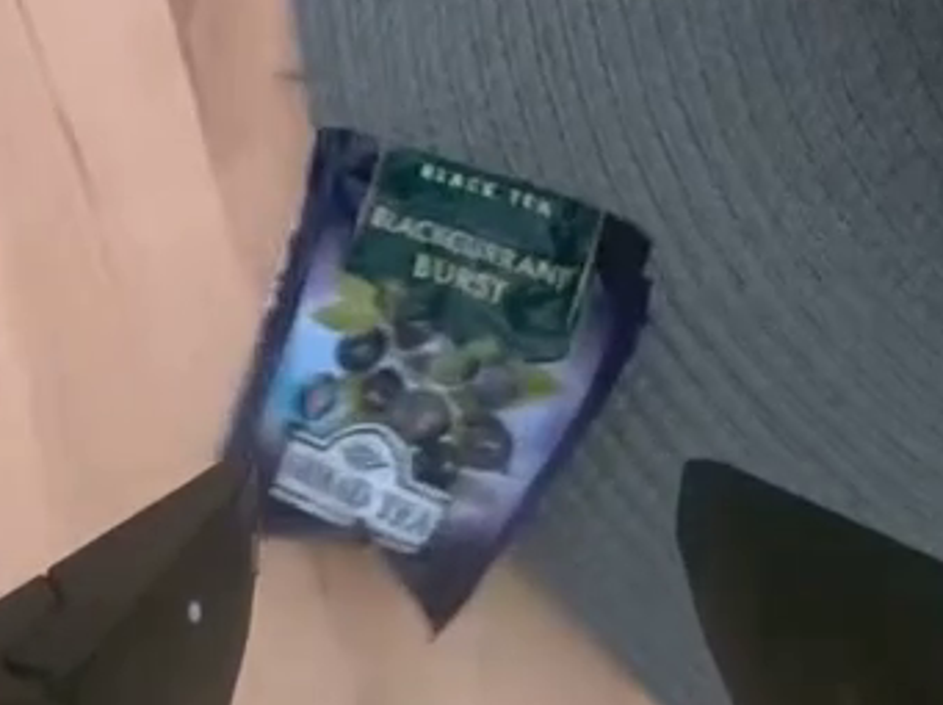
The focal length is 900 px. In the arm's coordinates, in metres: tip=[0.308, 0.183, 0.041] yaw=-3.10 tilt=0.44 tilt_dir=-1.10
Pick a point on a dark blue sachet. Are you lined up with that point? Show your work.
Dark blue sachet: at (435, 374)
Spot straight below the gripper: (500, 469)
Offset right in the picture ≈ -0.011 m
Offset up in the picture ≈ 0.014 m
Picture right, in the arm's axes = (cos(yaw), sin(yaw)) = (cos(-3.10), sin(-3.10)) = (-0.999, -0.042)
Picture up, in the arm's axes = (-sin(yaw), cos(yaw)) = (0.042, -0.999)
Move = offset right * picture right + offset up * picture up = -0.011 * (-0.999, -0.042) + 0.014 * (0.042, -0.999) = (0.012, -0.014) m
New position = tip + move = (0.308, 0.183) + (0.012, -0.014) = (0.320, 0.169) m
Length of the move = sqrt(0.012^2 + (-0.014)^2) = 0.018 m
Lined up (within 0.02 m)? 0.018 < 0.02, so yes
